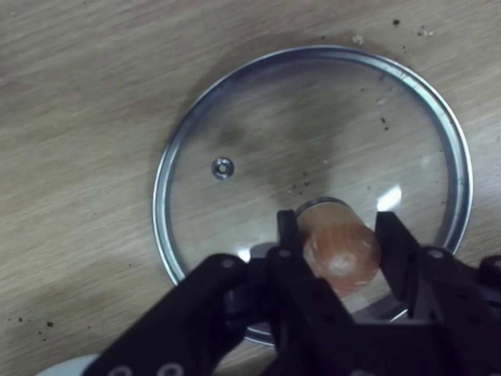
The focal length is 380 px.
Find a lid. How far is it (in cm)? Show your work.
Position in the image: (322, 123)
Edges: (157, 174), (464, 139)
Size in pixels = sqrt((464 - 157)^2 + (174 - 139)^2) = 309 px
Physical size ≈ 15.9 cm
Depth = focal length * physical size / size in pixels = 380 * 15.9 / 309 = 19.6 cm
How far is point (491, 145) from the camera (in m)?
0.206
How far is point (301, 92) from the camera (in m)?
0.185
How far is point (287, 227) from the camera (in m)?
0.148
